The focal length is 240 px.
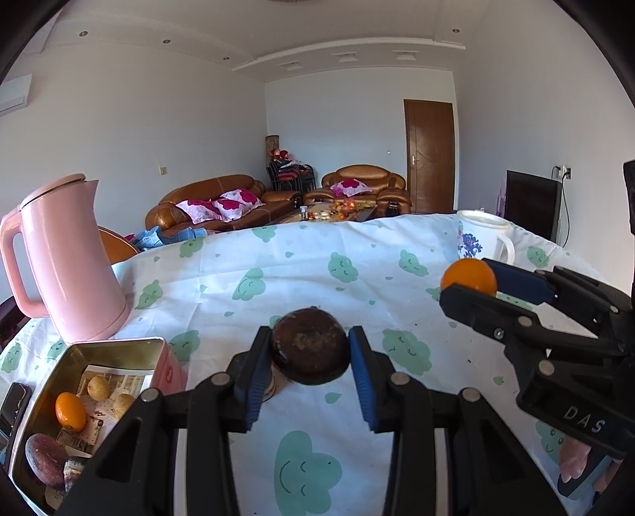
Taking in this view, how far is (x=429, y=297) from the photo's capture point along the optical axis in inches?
11.58

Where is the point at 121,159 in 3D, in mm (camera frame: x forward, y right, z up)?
(1734, -1959, 1156)

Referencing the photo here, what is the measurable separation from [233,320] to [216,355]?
0.208 feet

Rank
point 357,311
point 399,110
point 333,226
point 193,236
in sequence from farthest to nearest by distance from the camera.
point 399,110, point 193,236, point 333,226, point 357,311

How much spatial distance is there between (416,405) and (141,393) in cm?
9.2

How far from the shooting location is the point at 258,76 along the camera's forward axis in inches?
131.85

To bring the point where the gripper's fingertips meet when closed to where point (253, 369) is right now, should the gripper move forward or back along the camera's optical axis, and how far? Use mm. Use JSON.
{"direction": "back", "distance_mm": 47}

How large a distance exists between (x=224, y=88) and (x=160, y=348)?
4160 mm

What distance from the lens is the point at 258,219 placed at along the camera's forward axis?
262.4cm

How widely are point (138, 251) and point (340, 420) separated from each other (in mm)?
1248

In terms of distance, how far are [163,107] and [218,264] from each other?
303.1 cm

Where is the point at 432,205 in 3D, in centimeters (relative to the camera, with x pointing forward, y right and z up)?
(381.3, 216.5, 118.3)

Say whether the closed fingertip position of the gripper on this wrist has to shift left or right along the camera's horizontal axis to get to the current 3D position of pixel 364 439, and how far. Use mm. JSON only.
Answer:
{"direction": "right", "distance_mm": 39}

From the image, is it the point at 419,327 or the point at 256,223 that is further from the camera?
the point at 256,223

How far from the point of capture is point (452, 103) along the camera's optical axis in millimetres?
2895

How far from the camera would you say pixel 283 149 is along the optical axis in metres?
4.206

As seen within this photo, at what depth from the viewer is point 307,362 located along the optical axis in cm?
9.9

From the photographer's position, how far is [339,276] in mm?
369

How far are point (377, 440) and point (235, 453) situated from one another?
102 millimetres

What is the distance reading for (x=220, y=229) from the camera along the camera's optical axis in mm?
2084

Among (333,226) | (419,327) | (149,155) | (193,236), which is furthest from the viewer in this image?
(149,155)

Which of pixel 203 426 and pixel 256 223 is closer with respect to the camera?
pixel 203 426

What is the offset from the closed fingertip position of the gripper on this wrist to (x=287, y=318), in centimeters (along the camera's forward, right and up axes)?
(-1.7, -1.1, 1.3)

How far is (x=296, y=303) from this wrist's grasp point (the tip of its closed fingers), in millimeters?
182

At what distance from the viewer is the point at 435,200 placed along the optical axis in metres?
3.760

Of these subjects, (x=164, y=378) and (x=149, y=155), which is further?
(x=149, y=155)

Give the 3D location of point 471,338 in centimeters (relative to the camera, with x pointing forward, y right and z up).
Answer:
(21.5, 17.5, -7.3)
